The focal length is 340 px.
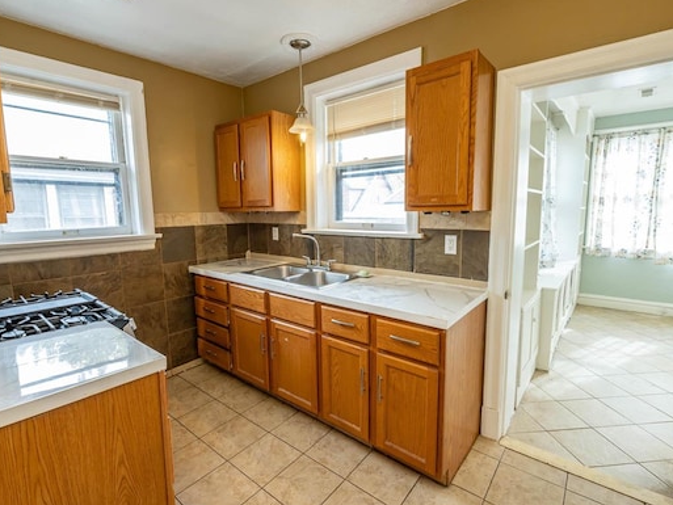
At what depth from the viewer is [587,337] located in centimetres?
370

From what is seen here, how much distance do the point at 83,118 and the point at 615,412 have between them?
14.0ft

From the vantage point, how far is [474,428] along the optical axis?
206 centimetres

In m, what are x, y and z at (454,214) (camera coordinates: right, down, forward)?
(0.73, -0.24, 2.14)

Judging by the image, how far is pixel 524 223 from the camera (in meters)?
2.12

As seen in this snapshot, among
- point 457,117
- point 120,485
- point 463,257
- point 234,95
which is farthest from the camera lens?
point 234,95

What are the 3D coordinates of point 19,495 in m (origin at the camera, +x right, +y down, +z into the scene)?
(-0.83, 0.63, 0.89)

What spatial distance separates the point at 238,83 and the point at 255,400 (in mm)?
2756

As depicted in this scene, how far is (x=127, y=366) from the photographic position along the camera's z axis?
1037mm

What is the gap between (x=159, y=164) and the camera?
2.77m

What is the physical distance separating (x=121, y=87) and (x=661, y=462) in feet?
13.6

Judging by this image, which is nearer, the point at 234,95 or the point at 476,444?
the point at 476,444

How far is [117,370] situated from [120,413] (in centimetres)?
14

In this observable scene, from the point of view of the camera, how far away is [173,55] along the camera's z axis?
2596 mm

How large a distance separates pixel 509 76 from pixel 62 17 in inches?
103

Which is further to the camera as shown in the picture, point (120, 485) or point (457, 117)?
point (457, 117)

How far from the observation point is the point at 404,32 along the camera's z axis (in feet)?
7.28

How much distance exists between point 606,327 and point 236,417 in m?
4.13

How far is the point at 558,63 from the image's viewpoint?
1.70 metres

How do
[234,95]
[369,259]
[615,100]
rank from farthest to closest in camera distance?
[615,100], [234,95], [369,259]

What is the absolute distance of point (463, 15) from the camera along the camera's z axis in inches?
78.1

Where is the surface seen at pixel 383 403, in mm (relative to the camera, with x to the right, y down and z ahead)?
(251, 805, 1849)

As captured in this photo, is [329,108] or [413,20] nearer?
[413,20]
